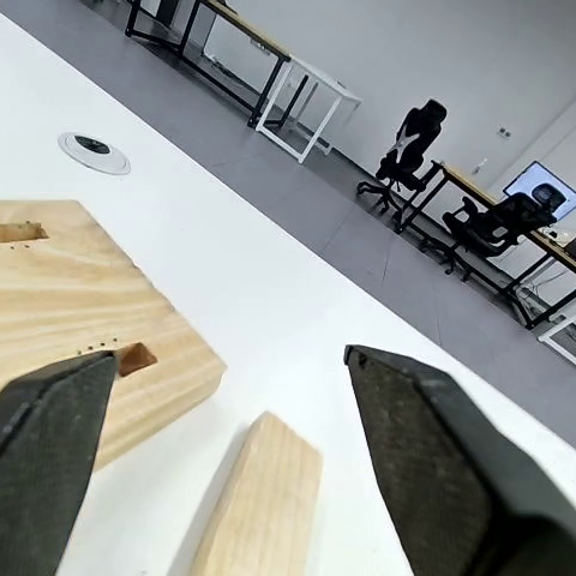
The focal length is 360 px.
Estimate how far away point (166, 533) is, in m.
0.141
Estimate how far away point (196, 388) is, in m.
0.163
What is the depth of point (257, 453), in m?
0.161
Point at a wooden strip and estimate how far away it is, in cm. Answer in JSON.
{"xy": [261, 527], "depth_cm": 13.9}
